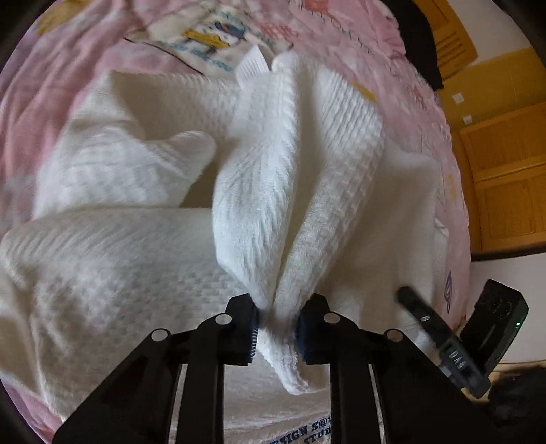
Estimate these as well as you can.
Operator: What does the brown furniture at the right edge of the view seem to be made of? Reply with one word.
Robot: Wood
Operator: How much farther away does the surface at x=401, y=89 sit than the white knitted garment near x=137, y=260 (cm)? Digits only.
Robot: 31.9
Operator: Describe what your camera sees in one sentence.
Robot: A black gripper is pinching a bunched-up part of a cream-white garment that lies on a pink printed cloth, with brown wooden furniture off to the right.
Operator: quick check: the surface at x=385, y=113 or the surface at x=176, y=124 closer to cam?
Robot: surface at x=176, y=124
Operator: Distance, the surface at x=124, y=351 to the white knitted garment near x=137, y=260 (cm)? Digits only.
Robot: 6.0
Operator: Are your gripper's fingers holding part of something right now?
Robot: Yes, a fold of pale fabric.
